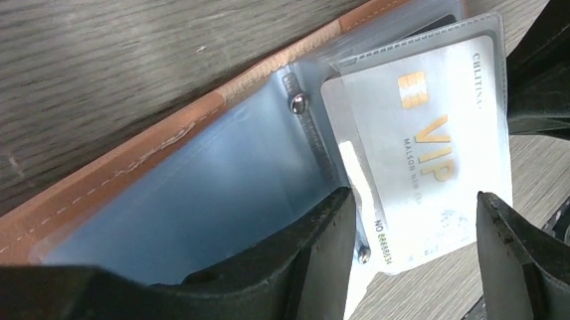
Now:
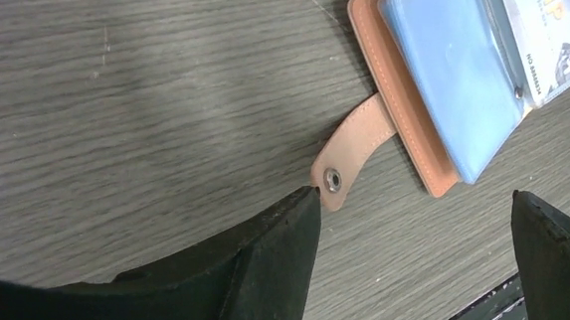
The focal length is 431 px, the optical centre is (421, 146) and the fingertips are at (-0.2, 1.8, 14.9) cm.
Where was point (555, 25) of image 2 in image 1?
[432, 186]
